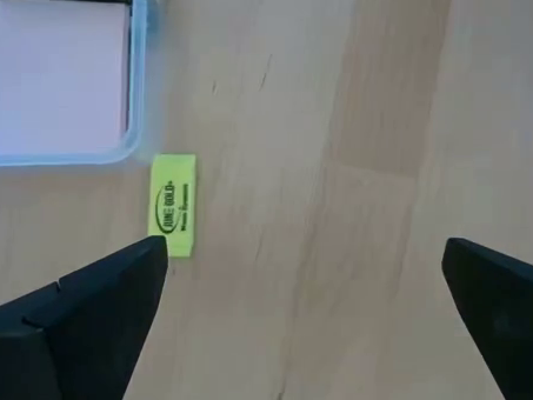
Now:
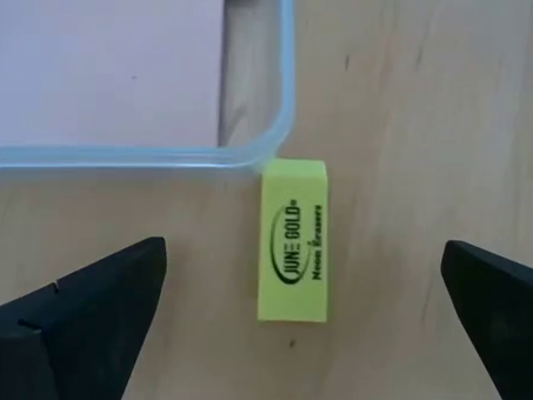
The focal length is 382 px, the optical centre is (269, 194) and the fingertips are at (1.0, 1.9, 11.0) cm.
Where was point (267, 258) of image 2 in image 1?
[153, 217]
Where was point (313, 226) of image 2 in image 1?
[182, 197]
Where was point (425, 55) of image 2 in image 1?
[267, 79]
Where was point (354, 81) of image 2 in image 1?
[217, 99]
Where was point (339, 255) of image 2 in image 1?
[201, 216]
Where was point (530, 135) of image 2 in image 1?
[339, 132]
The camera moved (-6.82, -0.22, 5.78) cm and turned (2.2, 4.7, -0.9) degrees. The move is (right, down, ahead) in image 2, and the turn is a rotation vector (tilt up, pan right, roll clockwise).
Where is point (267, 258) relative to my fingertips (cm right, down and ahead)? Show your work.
Same point in image 1: (153, 217)
Lens distortion: small
With the camera's turn undone = (153, 217) rotated by (-2.2, -4.7, 0.9) degrees = (117, 231)
Parallax in x = 117 - 267 = -150 px
Pixels from centre = 117 - 269 = -152 px
Depth = (focal length · move right - pixels from centre · move ahead) / parallax = (382 · (-6.82) - (-152) · 5.78) / (-150) = (-2605.24 - (-878.56)) / (-150) = -1726.68 / (-150) = 11.5 cm
Right of the camera = (x - centre x) · depth / focal length = (267 - 269) · 11.5 / 382 = -0.1 cm
Down from the camera = (y - centre y) · depth / focal length = (258 - 194) · 11.5 / 382 = 1.9 cm
Offset = (right, down, depth) - fingertips = (-0.1, 1.9, 11.5) - (1.0, 1.9, 11.0) = (-1.1, 0.0, 0.5) cm
Would the fingertips close on that exact spot? maybe
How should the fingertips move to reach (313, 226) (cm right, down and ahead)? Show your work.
Same point in image 1: (182, 197)
Lens distortion: small
With the camera's turn undone = (182, 197) rotated by (-2.2, -4.7, 0.9) degrees = (148, 210)
Parallax in x = 148 - 313 = -165 px
Pixels from centre = 148 - 269 = -121 px
Depth = (focal length · move right - pixels from centre · move ahead) / parallax = (382 · (-6.82) - (-121) · 5.78) / (-165) = (-2605.24 - (-699.38)) / (-165) = -1905.86 / (-165) = 11.6 cm
Right of the camera = (x - centre x) · depth / focal length = (313 - 269) · 11.6 / 382 = 1.3 cm
Down from the camera = (y - centre y) · depth / focal length = (226 - 194) · 11.6 / 382 = 1.0 cm
Offset = (right, down, depth) - fingertips = (1.3, 1.0, 11.6) - (1.0, 1.9, 11.0) = (0.3, -0.9, 0.6) cm
Would the fingertips close on that exact spot? maybe
